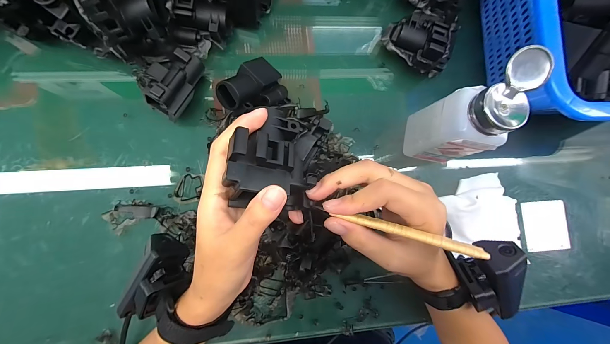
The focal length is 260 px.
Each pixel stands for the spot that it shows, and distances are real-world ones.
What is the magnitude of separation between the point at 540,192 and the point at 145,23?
86.7cm

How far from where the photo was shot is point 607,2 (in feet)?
0.738

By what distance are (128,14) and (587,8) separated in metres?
0.434

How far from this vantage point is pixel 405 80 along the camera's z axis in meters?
0.357

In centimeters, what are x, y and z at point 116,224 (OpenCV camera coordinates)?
(-21.0, 5.9, 28.7)

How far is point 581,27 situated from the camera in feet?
0.770

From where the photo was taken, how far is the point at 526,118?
21.2cm

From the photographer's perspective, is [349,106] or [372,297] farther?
[349,106]

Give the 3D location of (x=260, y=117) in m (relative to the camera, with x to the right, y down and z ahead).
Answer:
(-0.030, -0.037, 0.175)

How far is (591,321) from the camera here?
3.302 ft

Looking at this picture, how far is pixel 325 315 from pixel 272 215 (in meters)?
0.203

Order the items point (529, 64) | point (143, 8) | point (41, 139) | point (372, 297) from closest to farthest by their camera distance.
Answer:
point (529, 64) → point (143, 8) → point (372, 297) → point (41, 139)

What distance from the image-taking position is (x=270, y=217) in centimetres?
16.0

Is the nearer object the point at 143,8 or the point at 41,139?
the point at 143,8

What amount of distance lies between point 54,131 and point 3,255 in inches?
37.11

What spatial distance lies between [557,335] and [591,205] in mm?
982

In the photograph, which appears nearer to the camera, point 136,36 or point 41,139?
point 136,36

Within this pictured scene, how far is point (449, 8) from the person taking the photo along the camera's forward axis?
1.076 feet

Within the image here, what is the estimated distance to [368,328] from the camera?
309mm

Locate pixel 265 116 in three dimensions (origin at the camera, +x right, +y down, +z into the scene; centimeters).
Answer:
(-2.7, -3.8, 17.7)

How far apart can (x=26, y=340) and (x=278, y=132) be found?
0.344 m

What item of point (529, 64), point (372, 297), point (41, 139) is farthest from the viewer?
point (41, 139)

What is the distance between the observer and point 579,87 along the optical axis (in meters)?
0.268
